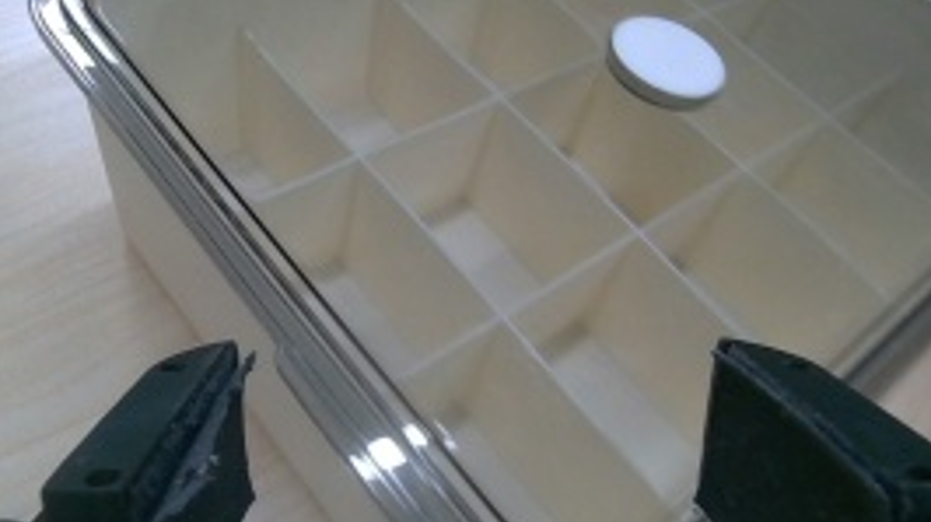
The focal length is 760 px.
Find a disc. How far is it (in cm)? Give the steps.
Pixel: (666, 57)
Edges: (614, 32), (716, 93)
Apparent size = sqrt((716 - 614)^2 + (93 - 32)^2) = 119 px
Actual size ≈ 3.4 cm
Distance from the camera = focal length * actual size / apparent size = 760 * 3.4 / 119 = 21.7 cm
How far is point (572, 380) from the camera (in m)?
0.251
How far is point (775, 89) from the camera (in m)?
0.290
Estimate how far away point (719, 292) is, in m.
0.278
